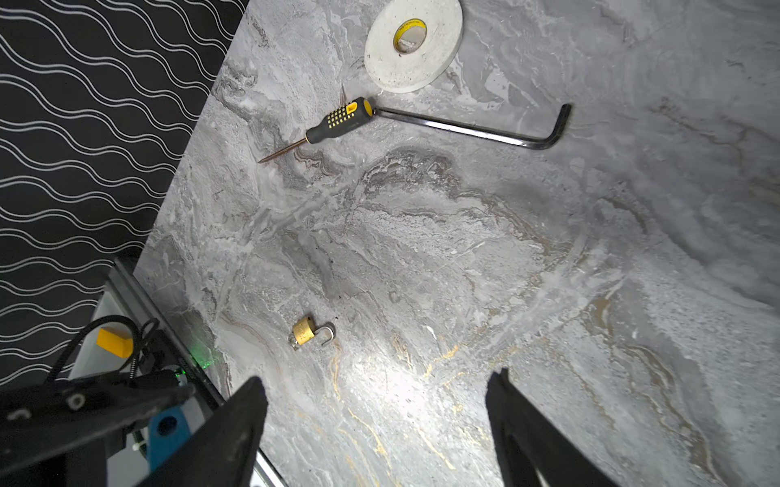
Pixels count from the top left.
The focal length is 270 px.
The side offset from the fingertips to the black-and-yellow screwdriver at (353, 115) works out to 2.3 centimeters to the left.
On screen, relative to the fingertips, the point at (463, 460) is lower.
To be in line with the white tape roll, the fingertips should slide 3.7 centimeters to the right.
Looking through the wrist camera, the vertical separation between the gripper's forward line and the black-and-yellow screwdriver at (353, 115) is 6.2 centimeters up.
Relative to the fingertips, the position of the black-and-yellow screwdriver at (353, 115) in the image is higher.
